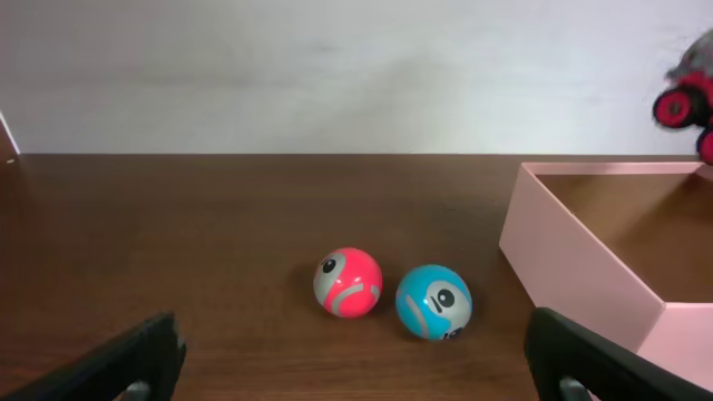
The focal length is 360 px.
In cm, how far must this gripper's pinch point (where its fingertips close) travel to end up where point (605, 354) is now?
5.5

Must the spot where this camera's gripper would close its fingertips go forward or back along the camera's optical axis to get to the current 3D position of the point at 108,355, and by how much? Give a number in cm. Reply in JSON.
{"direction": "back", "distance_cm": 2.6}

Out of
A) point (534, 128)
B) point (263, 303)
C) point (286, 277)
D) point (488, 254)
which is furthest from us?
point (534, 128)

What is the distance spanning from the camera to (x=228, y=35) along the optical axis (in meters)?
0.527

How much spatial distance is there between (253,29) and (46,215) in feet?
1.194

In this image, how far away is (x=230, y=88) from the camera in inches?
22.26

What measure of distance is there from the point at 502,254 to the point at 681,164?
195 mm

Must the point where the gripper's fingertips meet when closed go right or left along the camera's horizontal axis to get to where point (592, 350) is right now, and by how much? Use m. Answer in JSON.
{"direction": "right", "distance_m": 0.047}

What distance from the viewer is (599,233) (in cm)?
33.4

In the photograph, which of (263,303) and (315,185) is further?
(315,185)

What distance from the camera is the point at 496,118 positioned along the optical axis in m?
0.605

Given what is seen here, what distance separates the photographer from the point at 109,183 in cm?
51.8

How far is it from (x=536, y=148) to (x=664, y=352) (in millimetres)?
479

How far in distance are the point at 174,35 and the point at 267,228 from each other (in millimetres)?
336

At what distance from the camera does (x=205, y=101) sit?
574 millimetres

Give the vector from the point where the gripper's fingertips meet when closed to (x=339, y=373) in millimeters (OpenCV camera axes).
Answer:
(-13, 93, 169)

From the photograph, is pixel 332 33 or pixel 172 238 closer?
pixel 172 238

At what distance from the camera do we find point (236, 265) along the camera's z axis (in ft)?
1.208

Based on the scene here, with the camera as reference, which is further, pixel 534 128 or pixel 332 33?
pixel 534 128

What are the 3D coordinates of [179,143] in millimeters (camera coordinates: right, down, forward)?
(-300, -98, 607)

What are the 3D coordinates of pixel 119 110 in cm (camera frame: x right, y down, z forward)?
(-38.4, -14.6, 57.6)

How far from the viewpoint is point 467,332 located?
0.299 m

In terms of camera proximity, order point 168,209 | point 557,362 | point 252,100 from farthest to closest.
1. point 252,100
2. point 168,209
3. point 557,362

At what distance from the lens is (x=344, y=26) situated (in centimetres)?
52.6

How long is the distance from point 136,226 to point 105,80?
28.2 centimetres

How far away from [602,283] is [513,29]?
0.432 meters

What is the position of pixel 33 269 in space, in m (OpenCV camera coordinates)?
(-0.323, 0.067, 0.356)
